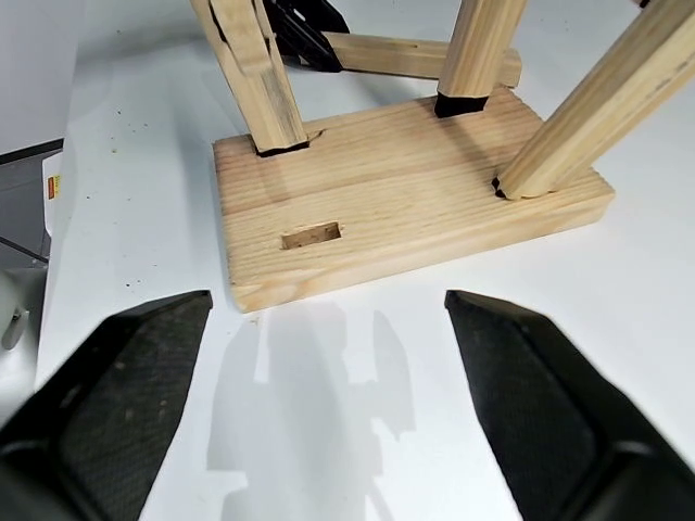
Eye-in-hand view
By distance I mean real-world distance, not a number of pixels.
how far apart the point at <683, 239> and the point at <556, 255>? Just about 8.1 cm.
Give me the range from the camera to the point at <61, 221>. 23.8 cm or so.
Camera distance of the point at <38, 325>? It's roughly 19.8 cm from the lens.
